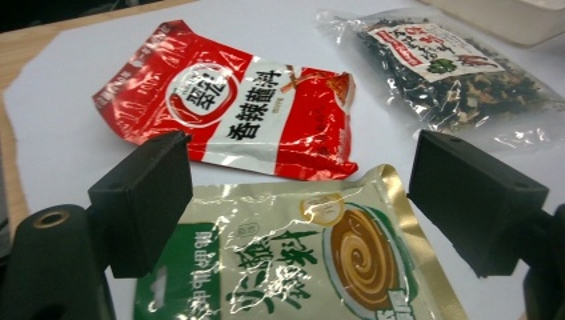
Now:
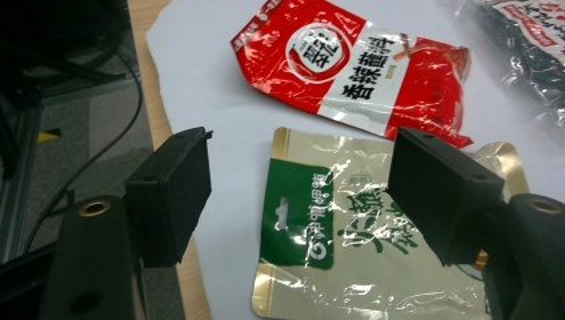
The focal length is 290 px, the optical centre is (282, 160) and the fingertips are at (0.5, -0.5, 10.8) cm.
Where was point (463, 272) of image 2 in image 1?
[355, 316]
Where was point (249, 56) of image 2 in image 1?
[121, 108]
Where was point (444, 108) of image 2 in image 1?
[329, 137]
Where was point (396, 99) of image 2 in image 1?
[282, 134]
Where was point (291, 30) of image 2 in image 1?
[171, 73]
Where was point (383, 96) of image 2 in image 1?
[269, 133]
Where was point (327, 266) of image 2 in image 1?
out of view
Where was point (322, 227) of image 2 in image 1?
[208, 295]
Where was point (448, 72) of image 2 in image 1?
[330, 100]
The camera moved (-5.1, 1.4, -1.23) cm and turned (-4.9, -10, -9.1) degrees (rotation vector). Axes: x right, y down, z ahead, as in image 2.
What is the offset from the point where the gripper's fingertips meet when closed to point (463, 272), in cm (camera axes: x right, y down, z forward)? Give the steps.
Match in image 1: (355, 316)
Lens distortion: small
Without the rotation = (355, 316) rotated by (4.9, 10, 9.1) degrees = (382, 306)
Disparity in x = 382 - 463 = -81 px
Pixels from centre = 382 - 282 = 100 px
Depth = (focal length · move right - pixels from centre · move ahead) / disparity = (290 · (-5.1) - 100 · (-1.23)) / (-81) = (-1479 - (-123)) / (-81) = -1356 / (-81) = 16.7 cm
Right of the camera ≈ 10.5 cm
Down from the camera ≈ 6.6 cm
From the fingertips = (right, down, depth) - fingertips = (10.5, 6.6, 16.7) - (0.5, -0.5, 10.8) = (10.0, 7.1, 5.9) cm
Would the fingertips close on that exact spot? no
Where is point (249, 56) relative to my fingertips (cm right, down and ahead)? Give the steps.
Match in image 1: (121, 108)
Lens distortion: small
Without the rotation = (121, 108) rotated by (4.9, 10, 9.1) degrees = (190, 67)
Disparity in x = 190 - 249 = -59 px
Pixels from centre = 190 - 282 = -92 px
Depth = (focal length · move right - pixels from centre · move ahead) / disparity = (290 · (-5.1) - (-92) · (-1.23)) / (-59) = (-1479 - 113.16) / (-59) = -1592.16 / (-59) = 27.0 cm
Right of the camera = (x - centre x) · depth / focal length = (249 - 282) · 27.0 / 290 = -3.1 cm
Down from the camera = (y - centre y) · depth / focal length = (56 - 160) · 27.0 / 290 = -9.7 cm
From the fingertips = (right, down, depth) - fingertips = (-3.1, -9.7, 27.0) - (0.5, -0.5, 10.8) = (-3.6, -9.2, 16.2) cm
Would the fingertips close on that exact spot? no
